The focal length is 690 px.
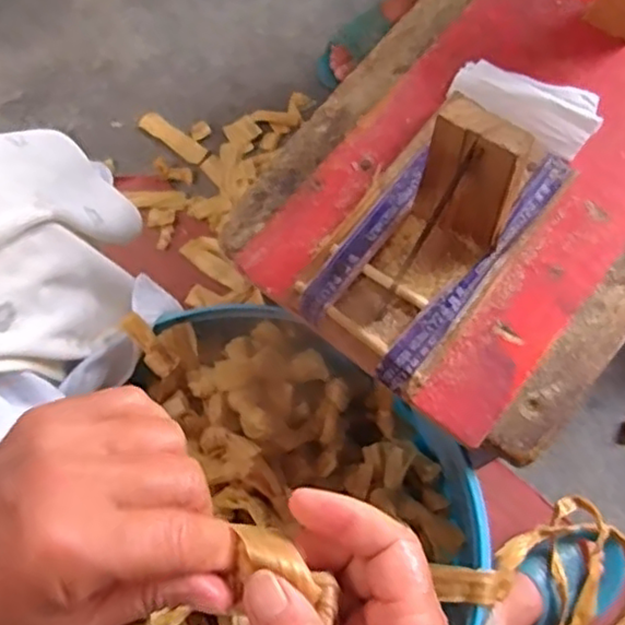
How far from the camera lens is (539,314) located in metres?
0.374

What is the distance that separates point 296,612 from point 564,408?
0.636 ft

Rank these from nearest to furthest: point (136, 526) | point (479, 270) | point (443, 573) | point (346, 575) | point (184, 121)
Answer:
1. point (136, 526)
2. point (346, 575)
3. point (479, 270)
4. point (443, 573)
5. point (184, 121)

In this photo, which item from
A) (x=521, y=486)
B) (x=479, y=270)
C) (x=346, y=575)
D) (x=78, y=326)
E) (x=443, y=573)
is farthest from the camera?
(x=521, y=486)

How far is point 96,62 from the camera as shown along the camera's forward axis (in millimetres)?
969

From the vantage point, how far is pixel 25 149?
457 mm

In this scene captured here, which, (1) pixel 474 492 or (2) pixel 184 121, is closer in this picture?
(1) pixel 474 492

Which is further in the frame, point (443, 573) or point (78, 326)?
point (78, 326)

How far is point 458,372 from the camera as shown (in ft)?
1.198

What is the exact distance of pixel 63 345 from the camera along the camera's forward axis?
1.435ft

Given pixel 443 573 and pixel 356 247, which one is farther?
pixel 443 573

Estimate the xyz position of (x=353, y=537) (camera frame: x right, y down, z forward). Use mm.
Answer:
(15, 83, 257)

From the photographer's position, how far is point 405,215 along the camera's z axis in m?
0.371

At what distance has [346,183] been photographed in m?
0.400

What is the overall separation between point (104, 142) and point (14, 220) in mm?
561

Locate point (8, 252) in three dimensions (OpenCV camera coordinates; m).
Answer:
(-0.176, -0.035, 0.403)

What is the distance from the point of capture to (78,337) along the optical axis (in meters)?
0.458

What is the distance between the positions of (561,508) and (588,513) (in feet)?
0.103

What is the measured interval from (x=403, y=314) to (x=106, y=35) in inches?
32.19

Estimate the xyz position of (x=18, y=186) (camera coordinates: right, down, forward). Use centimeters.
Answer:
(-17.9, -7.7, 42.4)

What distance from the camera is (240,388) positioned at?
18.15 inches

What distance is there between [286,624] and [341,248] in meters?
0.188

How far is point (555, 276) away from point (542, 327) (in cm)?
3.1
